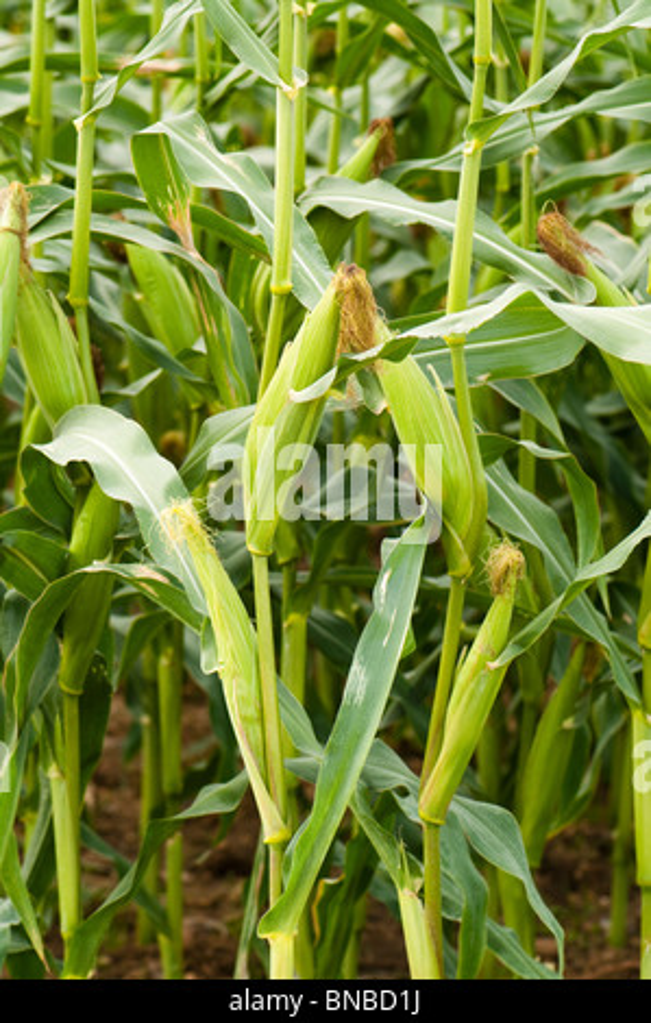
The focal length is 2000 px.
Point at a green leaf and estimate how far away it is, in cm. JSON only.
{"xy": [351, 728], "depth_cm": 158.1}
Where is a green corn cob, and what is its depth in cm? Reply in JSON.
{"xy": [231, 654], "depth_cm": 158.2}
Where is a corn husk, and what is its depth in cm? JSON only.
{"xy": [473, 688], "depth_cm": 162.3}
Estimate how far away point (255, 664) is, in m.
1.599
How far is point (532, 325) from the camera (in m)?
1.773
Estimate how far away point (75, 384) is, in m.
1.779
